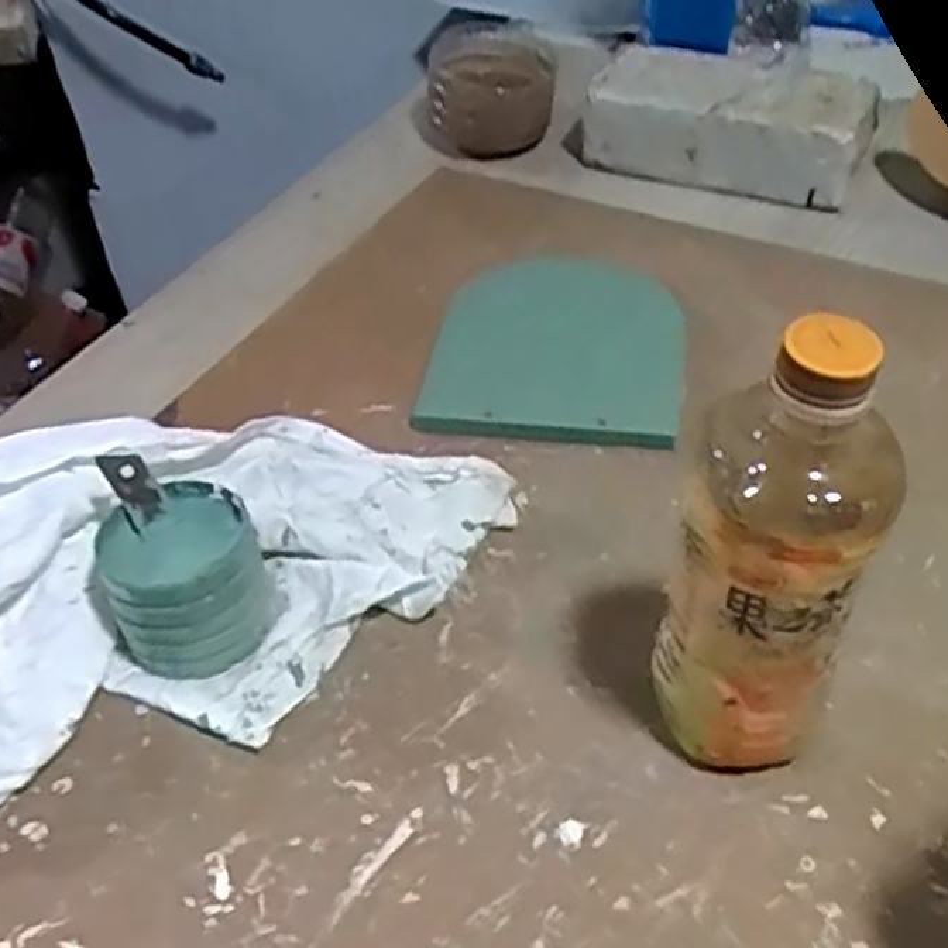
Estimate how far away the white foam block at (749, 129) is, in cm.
79.3
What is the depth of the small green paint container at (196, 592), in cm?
47.0
